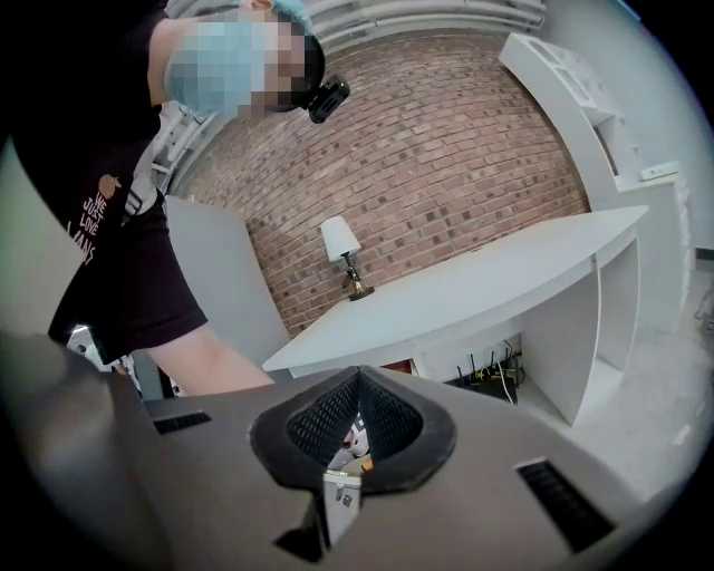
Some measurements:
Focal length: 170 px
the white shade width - 127 millimetres.
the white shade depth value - 726 millimetres.
